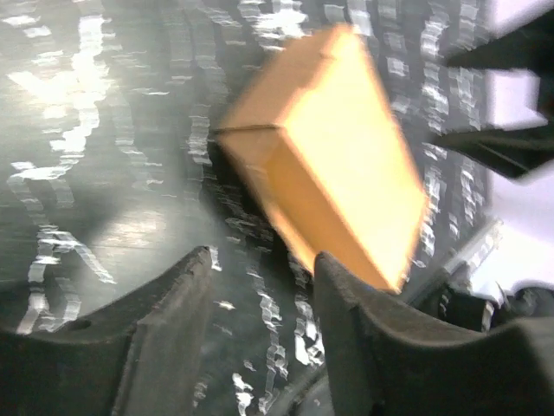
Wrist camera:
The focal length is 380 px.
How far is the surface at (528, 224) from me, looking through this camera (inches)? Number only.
27.1
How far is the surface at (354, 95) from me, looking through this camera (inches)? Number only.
9.7
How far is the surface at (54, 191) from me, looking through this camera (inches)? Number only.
6.6
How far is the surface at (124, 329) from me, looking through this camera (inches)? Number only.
2.7
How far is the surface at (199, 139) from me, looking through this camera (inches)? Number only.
8.7
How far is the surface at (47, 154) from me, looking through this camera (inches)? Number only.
6.4
